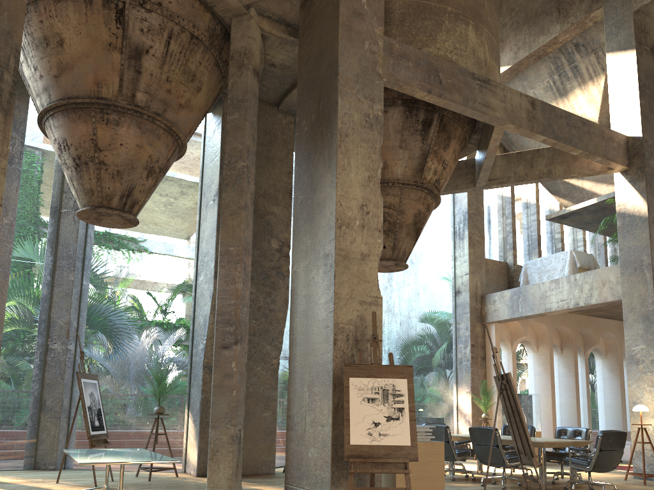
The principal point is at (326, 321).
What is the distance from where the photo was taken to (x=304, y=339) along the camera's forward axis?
6.48 meters

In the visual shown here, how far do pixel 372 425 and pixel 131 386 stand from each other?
37840 millimetres

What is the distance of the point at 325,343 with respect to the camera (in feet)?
19.8

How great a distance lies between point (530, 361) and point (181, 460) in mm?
32068

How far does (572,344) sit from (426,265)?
139ft

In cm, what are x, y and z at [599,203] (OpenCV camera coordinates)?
(657, -284, 1353)

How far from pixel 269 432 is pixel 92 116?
17.9 feet

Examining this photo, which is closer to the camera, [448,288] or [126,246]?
[126,246]

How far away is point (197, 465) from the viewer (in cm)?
885

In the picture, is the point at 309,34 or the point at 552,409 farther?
the point at 552,409

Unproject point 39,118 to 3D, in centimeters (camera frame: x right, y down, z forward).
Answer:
(-385, -272, 754)

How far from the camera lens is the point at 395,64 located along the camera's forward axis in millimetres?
7982

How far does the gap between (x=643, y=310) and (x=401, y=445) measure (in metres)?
7.01

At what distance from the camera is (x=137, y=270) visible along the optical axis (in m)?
55.9

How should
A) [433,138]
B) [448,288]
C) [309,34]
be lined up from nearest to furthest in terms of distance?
[309,34] < [433,138] < [448,288]

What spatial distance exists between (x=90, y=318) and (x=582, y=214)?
33.1 metres

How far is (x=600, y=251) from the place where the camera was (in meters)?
16.9

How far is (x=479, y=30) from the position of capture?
9.14 m

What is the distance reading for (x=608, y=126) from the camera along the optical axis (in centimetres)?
1318

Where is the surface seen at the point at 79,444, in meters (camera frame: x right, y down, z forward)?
(-15.82, 7.91, 35.88)

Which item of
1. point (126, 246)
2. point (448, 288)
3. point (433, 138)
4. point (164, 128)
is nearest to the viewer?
point (164, 128)

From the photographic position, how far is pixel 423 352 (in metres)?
54.2

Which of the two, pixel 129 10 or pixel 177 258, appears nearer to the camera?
pixel 129 10
